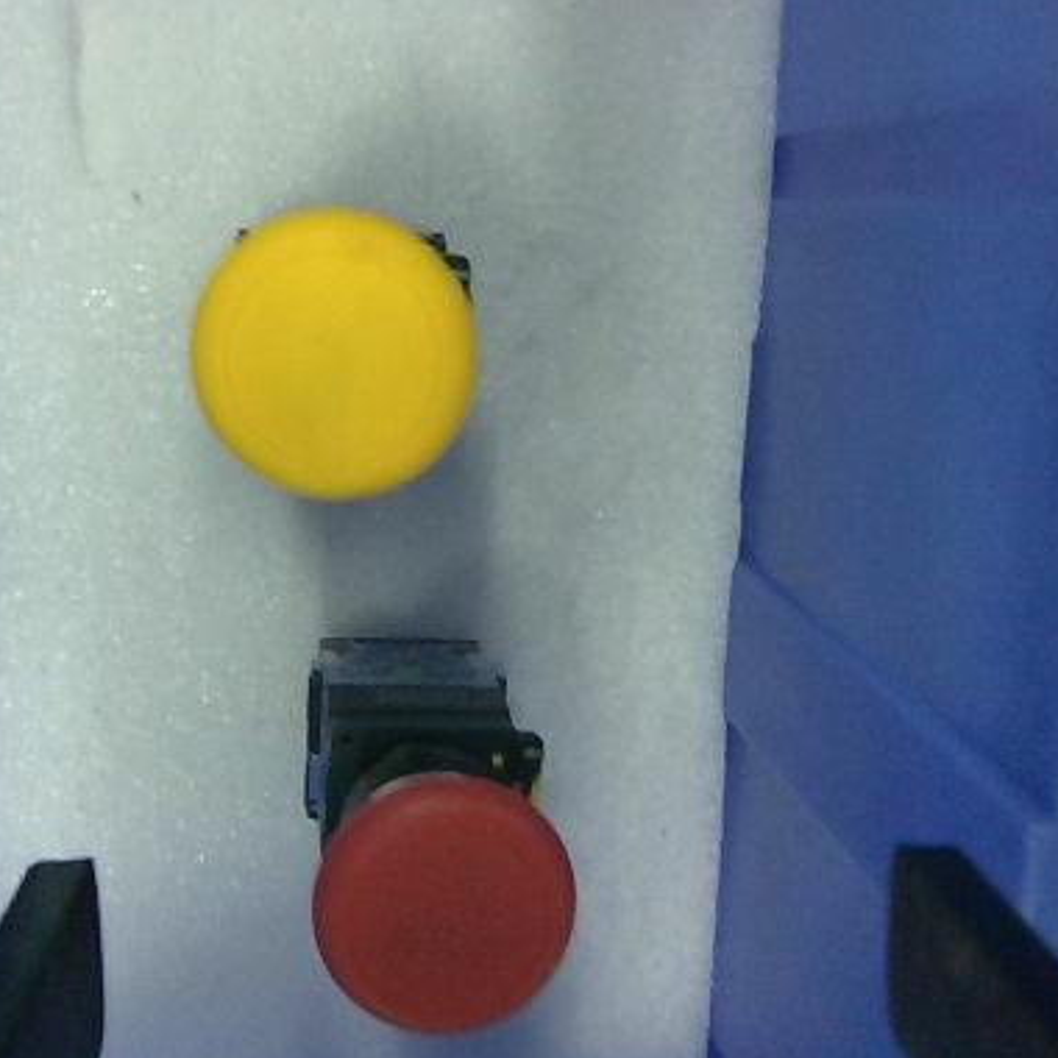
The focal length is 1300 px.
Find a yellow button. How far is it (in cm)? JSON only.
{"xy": [335, 327], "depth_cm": 17.5}
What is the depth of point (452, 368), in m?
0.178
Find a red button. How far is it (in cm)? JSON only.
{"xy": [446, 875], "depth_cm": 21.1}
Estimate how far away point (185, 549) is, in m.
0.267
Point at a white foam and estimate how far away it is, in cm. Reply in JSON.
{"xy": [157, 40], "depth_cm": 24.9}
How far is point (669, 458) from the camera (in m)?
0.267
